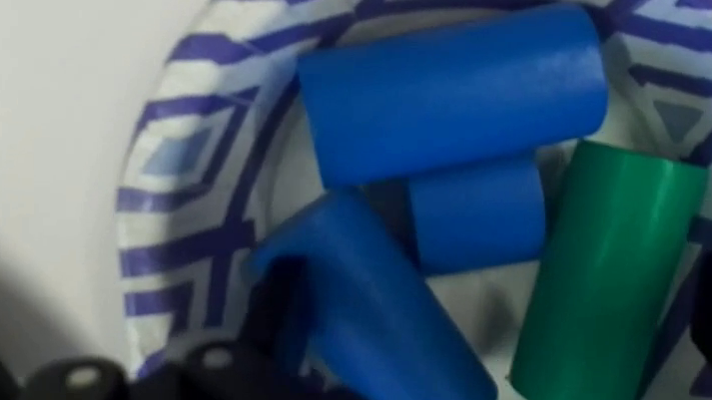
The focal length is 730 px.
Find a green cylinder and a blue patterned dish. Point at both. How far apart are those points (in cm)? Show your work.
Green cylinder: pixel (613, 282), depth ≈ 16.0 cm
Blue patterned dish: pixel (195, 53), depth ≈ 14.2 cm
Difference across the image ≈ 9.9 cm
Depth difference = 16.0 - 14.2 = 1.8 cm
Total distance = √(difference across the image² + depth difference²) = √(9.9² + 1.8²) = 10.1 cm
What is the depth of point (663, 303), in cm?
16.6
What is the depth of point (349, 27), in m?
0.15
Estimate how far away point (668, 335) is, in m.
0.17
